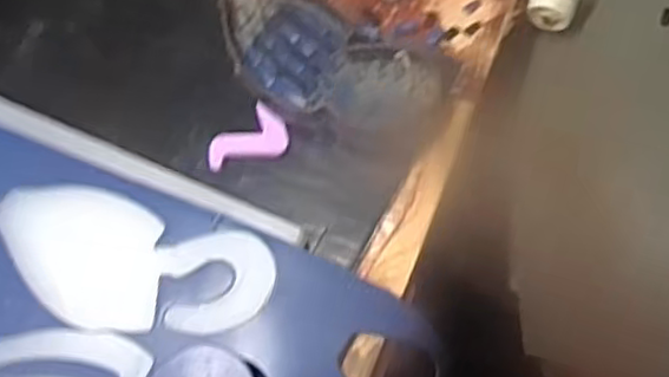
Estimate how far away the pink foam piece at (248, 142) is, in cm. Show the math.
Edges: (207, 151), (288, 132)
Actual span ≈ 7.0 cm
Apparent span = √((288 - 207)² + (151 - 132)²) = 83 px
Focal length ≈ 760 px
Depth = focal length · actual span / apparent span = 760 · 7.0 / 83 = 64.1 cm
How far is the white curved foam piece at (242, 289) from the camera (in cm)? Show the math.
Edges: (161, 273), (276, 273)
Actual span ≈ 8.5 cm
Apparent span = 276 - 161 = 115 px
Depth = focal length · actual span / apparent span = 760 · 8.5 / 115 = 56.2 cm
